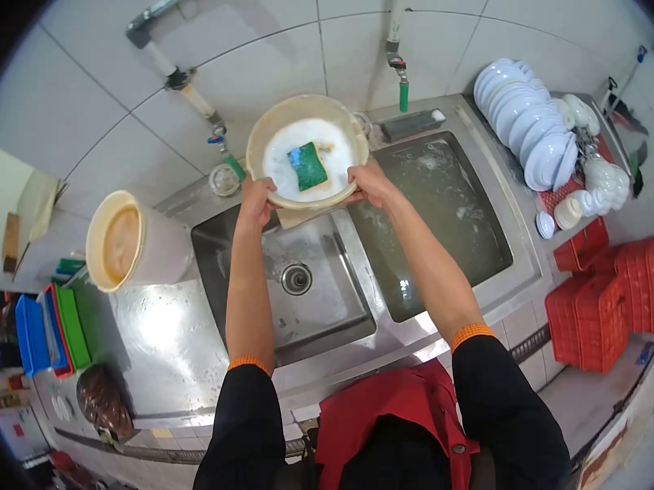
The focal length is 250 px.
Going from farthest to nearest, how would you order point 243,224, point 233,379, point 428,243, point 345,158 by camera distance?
point 345,158
point 243,224
point 428,243
point 233,379

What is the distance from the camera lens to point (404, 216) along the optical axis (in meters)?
0.40

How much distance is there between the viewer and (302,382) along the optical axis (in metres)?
0.57

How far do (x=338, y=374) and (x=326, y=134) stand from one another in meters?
0.58

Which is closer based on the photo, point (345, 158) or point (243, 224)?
point (243, 224)

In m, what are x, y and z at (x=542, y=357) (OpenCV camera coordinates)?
(1.514, 0.796, 1.153)

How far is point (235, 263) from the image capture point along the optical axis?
39.9 centimetres

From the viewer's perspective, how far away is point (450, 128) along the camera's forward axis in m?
0.66

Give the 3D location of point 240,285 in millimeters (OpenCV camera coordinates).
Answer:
(-139, 63, 381)

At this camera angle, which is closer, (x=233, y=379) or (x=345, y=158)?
(x=233, y=379)

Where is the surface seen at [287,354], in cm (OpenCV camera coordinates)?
(-15.5, 41.1, 88.4)

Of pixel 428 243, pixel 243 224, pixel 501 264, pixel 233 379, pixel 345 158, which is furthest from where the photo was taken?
pixel 501 264

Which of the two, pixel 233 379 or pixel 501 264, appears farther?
pixel 501 264

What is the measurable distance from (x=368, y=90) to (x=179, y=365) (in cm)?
95.4

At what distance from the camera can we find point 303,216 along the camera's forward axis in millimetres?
600

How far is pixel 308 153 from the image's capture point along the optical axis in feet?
1.72

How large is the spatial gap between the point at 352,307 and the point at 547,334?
1.55 meters

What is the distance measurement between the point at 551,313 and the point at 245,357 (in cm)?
187.5

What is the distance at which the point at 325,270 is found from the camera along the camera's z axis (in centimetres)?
93.7

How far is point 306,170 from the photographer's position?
521 mm

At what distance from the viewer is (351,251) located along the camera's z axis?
2.060ft

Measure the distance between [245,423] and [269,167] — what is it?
49.7 cm

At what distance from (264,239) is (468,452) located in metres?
0.93
